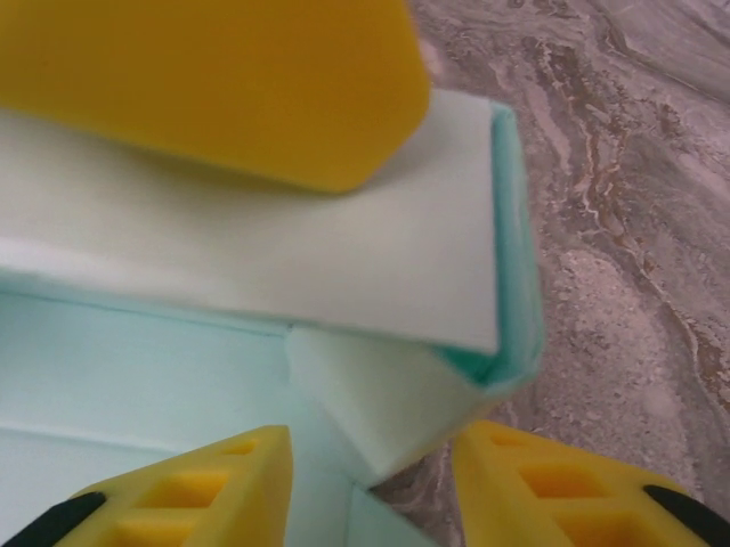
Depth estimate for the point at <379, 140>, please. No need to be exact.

4 cm

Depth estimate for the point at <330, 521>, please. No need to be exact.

12 cm

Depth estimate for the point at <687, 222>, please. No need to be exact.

20 cm

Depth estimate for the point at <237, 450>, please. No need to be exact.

8 cm

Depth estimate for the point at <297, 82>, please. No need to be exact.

4 cm

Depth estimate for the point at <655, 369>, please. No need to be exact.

16 cm

